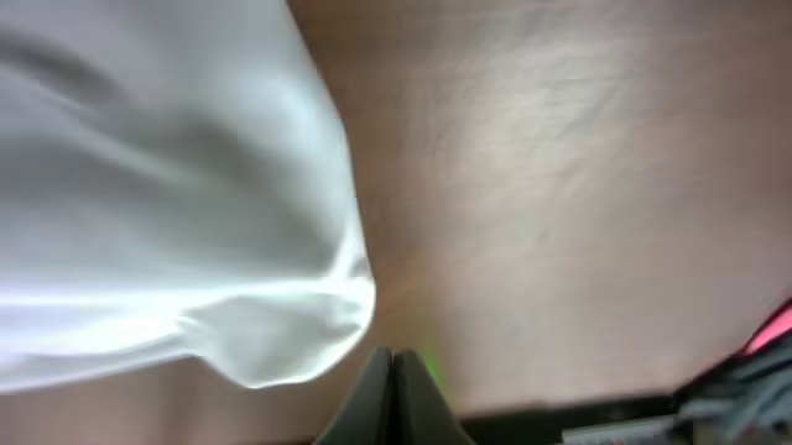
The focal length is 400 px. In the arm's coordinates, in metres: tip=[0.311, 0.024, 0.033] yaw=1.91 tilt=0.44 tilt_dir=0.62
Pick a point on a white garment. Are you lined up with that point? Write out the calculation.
White garment: pixel (182, 252)
Spot straight below the gripper: (374, 225)
Gap right in the image ≈ -0.056 m
Gap up in the image ≈ 0.001 m
Image right, in the arm's axes = (cos(yaw), sin(yaw)) = (cos(1.91), sin(1.91)) = (-0.333, 0.943)
Image up, in the arm's axes = (-sin(yaw), cos(yaw)) = (-0.943, -0.333)
Move = gap right × image right + gap up × image up = -0.056 × (-0.333, 0.943) + 0.001 × (-0.943, -0.333) = (0.018, -0.053) m
New position = tip + move = (0.311, 0.024) + (0.018, -0.053) = (0.329, -0.029) m
Length of the move = √(0.018² + (-0.053)²) = 0.056 m
Lined up (within 0.02 m)? 0.056 ≥ 0.02, so no
